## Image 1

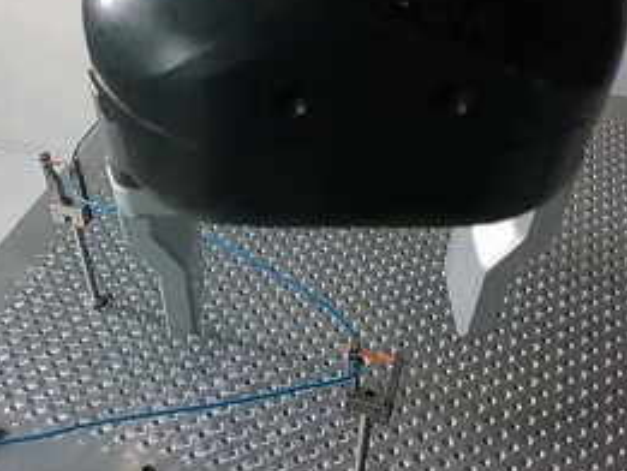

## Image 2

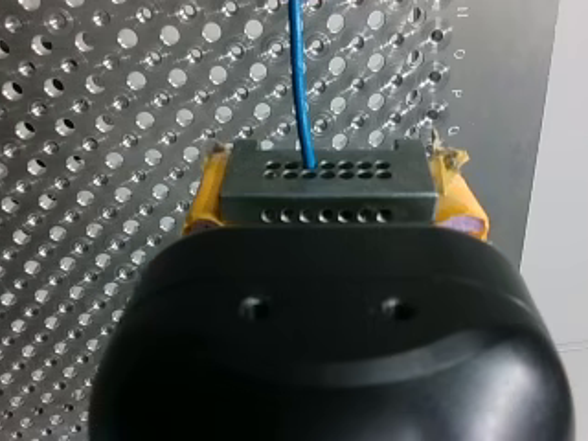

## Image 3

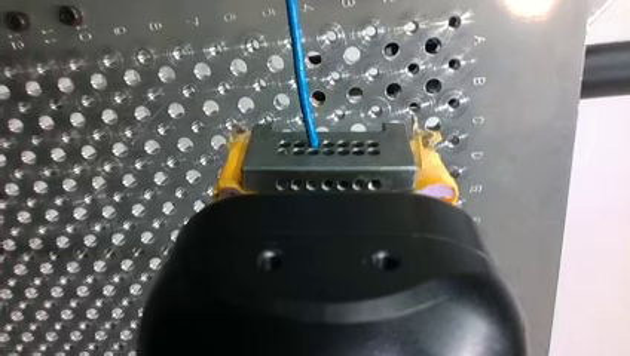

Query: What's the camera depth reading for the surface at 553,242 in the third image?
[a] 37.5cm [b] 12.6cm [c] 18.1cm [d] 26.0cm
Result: d
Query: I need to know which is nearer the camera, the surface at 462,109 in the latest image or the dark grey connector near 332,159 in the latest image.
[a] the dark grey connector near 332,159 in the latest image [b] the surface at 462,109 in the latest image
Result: a
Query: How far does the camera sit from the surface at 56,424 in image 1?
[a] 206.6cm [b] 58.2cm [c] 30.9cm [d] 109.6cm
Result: b
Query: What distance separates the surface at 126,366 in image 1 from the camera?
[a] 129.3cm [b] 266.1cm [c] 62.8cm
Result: c
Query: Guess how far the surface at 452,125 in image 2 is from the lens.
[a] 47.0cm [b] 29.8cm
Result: b
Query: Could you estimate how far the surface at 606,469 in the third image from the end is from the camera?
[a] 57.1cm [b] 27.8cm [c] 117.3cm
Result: a
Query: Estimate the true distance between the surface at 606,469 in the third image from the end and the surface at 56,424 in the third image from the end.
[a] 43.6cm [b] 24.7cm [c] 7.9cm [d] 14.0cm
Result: a
